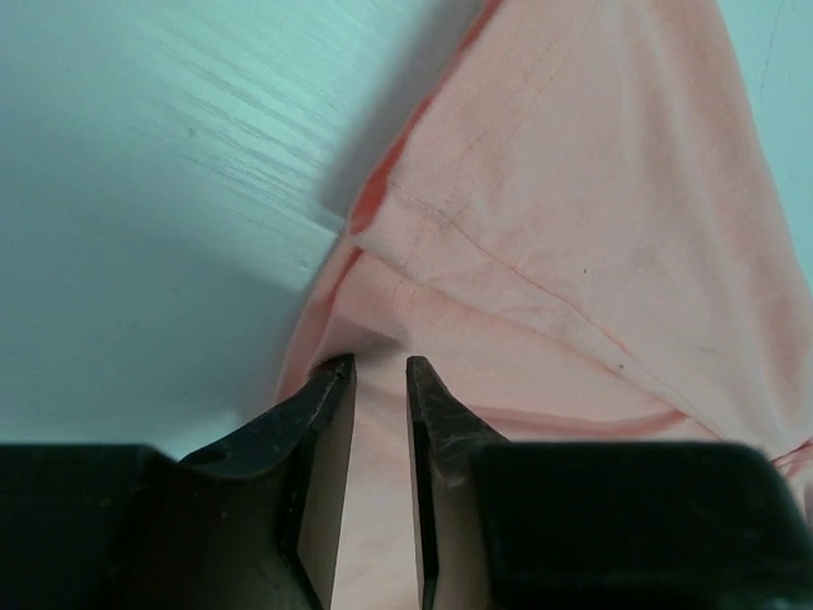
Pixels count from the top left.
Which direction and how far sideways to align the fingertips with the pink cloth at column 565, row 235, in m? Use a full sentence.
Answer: The horizontal offset in the image from the tool tip to the pink cloth at column 565, row 235 is 0.063 m to the right.
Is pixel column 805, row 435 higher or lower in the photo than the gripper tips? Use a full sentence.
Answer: In the photo, pixel column 805, row 435 appears lower than the gripper tips.
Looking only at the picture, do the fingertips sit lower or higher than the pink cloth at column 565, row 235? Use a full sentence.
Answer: The fingertips are lower in the picture.
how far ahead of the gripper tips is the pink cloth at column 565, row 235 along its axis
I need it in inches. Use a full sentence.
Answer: For the fingertips to be even with the pink cloth at column 565, row 235, the arm must advance 1.8 in.
